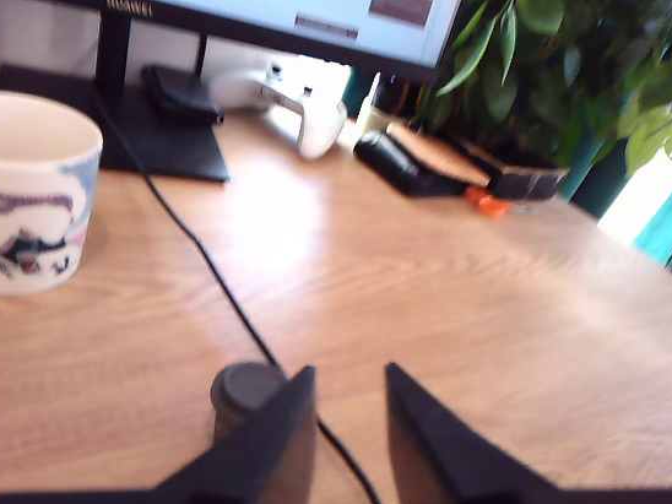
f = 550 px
Question: Report the point-to-point distance between the grey coffee capsule at (247, 395) and the worktop at (482, 303).
A) 18 inches
B) 6 inches
C) 10 inches
D) 3 inches
Answer: C) 10 inches

Question: Please compare the grey coffee capsule at (247, 395) and the worktop at (482, 303) and say which is nearer to the camera.
A) the worktop
B) the grey coffee capsule
Answer: B) the grey coffee capsule

Question: How far away from the viewer does the surface at (0, 215) sit?
A) 20 inches
B) 10 inches
Answer: B) 10 inches

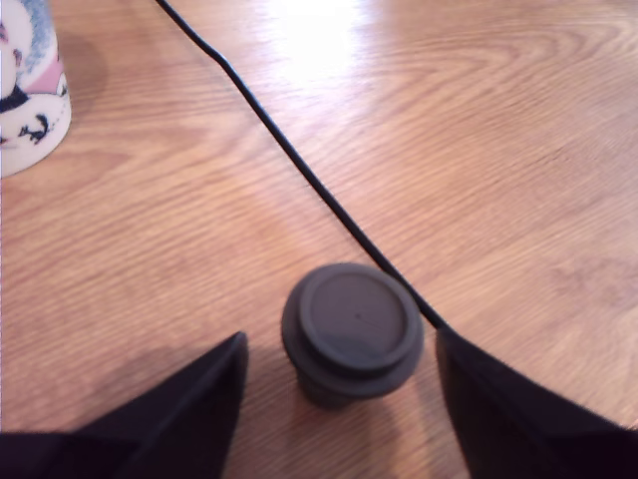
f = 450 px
Question: Report the point-to-point distance between the surface at (222, 280) and the surface at (237, 68).
A) 5 inches
B) 8 inches
Answer: A) 5 inches

Question: How far away from the viewer does the surface at (95, 113) sit?
A) 8 inches
B) 4 inches
Answer: A) 8 inches

